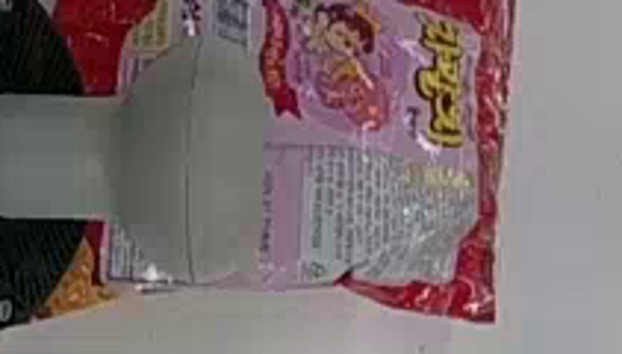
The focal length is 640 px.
* **depth to the scanner handle seen at (19, 154):** 14.3 cm
* **distance camera to the bag seen at (369, 122):** 27.9 cm
* **pixel (98, 349) camera range:** 29.3 cm
